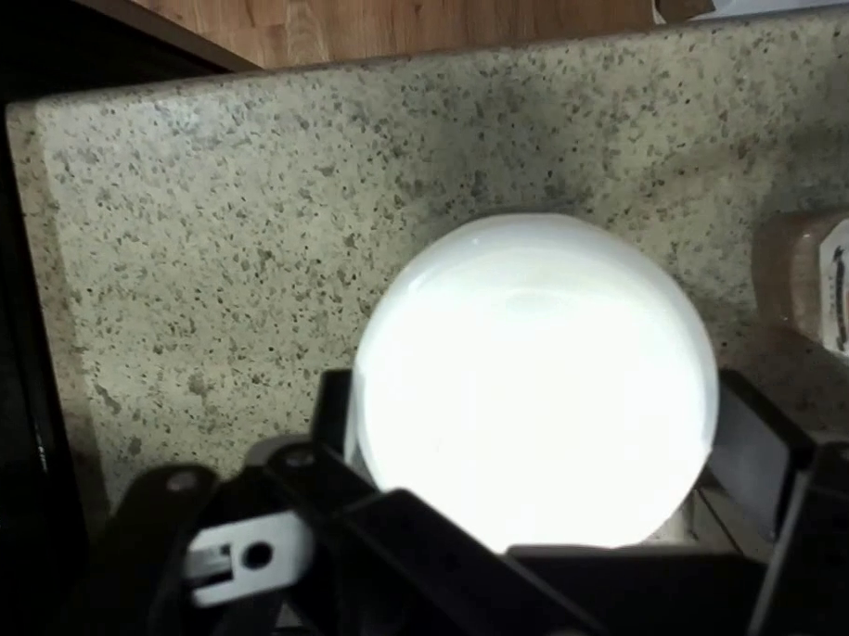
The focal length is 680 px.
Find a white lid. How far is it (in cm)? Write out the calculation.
Position in the image: (535, 392)
Endpoints: (383, 298), (699, 473)
Size in pixels = sqrt((699 - 383)^2 + (473 - 298)^2) = 361 px
Physical size: about 8.3 cm
Distance = focal length * physical size / size in pixels = 680 * 8.3 / 361 = 15.6 cm
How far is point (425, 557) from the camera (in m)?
0.087
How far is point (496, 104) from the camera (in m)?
0.343
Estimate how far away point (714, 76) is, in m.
0.329
